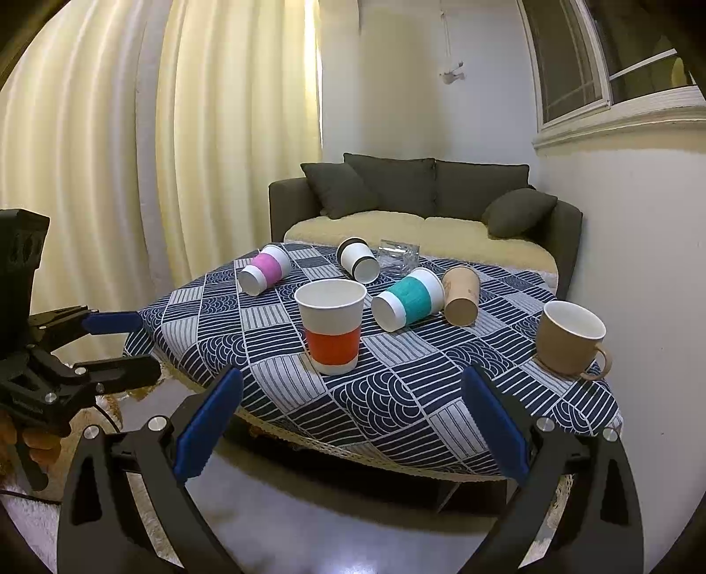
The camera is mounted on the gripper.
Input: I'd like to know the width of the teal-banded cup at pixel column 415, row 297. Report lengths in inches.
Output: Just about 2.4 inches.
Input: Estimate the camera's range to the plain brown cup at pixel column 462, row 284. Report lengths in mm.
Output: Roughly 382 millimeters from the viewpoint.
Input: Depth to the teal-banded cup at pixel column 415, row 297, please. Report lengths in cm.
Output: Maybe 36.0 centimeters.
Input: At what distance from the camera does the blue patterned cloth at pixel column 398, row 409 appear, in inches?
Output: Roughly 10.0 inches from the viewpoint.
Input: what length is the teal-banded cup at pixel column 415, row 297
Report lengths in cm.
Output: Maybe 10.9 centimeters.
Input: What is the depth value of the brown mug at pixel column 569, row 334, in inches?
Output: 9.1 inches or so.
